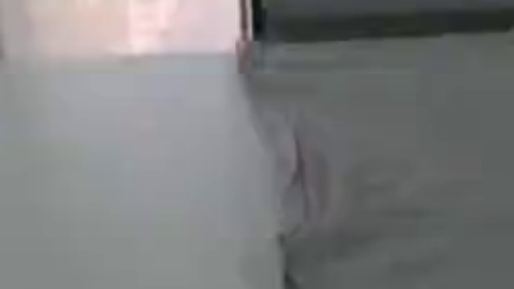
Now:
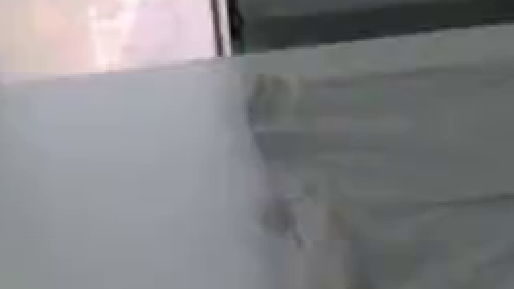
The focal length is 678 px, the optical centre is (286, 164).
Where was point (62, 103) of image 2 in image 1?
[86, 82]
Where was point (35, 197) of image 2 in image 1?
[55, 161]
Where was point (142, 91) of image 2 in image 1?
[158, 76]
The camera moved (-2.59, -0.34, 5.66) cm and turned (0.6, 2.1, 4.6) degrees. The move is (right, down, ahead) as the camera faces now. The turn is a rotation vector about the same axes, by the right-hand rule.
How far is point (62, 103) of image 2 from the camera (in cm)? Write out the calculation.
Same point in image 1: (86, 82)
Lens distortion: small
Corrected for the turn = (86, 82) rotated by (-0.6, -2.1, -4.6) degrees = (53, 106)
Parallax in x = 53 − 62 = -9 px, too small to triangulate
Depth by eye ≈ 50.3 cm
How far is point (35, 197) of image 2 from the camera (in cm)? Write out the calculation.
Same point in image 1: (55, 161)
Lens distortion: small
Corrected for the turn = (55, 161) rotated by (-0.6, -2.1, -4.6) degrees = (28, 188)
Parallax in y = 188 − 197 = -9 px, too small to triangulate
Depth by eye ≈ 36.8 cm
